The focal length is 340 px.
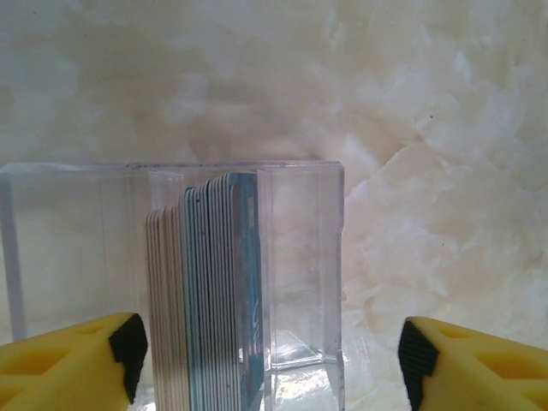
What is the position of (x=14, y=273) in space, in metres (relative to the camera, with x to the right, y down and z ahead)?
(-0.101, 0.026, 0.133)

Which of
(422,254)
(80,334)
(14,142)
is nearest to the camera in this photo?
(80,334)

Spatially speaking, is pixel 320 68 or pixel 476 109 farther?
pixel 476 109

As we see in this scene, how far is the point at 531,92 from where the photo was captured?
0.694 feet

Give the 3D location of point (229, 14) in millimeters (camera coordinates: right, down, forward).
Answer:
(-18, -87, 150)

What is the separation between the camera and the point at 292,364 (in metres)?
0.17

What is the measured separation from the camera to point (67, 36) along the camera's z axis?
0.13 meters

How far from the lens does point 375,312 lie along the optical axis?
18.8 cm

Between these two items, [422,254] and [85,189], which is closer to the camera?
[85,189]

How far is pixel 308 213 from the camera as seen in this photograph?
170mm

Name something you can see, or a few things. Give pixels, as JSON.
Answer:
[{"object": "cards", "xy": [217, 291]}]

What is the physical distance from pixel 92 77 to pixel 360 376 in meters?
0.20

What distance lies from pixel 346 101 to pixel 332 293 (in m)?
0.10

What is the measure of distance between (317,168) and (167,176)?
72 millimetres

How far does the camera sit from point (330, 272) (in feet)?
0.58

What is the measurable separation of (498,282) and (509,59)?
14.0 centimetres

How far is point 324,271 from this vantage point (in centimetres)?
17.6

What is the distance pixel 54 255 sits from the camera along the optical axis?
136 millimetres
